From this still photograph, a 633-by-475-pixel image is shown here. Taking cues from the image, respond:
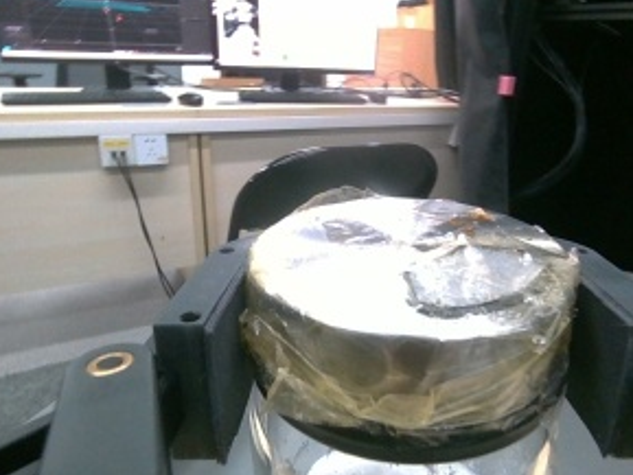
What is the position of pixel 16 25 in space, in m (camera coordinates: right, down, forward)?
(-0.901, -0.641, 1.501)

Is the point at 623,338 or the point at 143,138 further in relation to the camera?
the point at 143,138

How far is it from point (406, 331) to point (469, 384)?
0.012 meters

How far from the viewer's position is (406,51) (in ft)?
6.646

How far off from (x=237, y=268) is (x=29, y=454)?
4.2cm

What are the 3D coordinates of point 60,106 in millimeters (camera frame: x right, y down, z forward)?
(-733, -378, 1422)

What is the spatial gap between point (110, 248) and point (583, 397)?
1561mm

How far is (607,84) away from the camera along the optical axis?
133.4 cm

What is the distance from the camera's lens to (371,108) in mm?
1652

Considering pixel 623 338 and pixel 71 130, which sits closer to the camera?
pixel 623 338

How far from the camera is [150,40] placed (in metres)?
1.625

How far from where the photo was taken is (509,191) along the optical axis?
1525 millimetres

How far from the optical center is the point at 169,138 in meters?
1.434

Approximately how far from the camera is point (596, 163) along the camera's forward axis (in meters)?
1.395

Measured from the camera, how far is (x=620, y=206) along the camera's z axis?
1.355m

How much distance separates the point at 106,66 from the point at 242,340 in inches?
71.46

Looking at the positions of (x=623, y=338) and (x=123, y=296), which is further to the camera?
(x=123, y=296)

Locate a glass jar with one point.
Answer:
(404, 338)
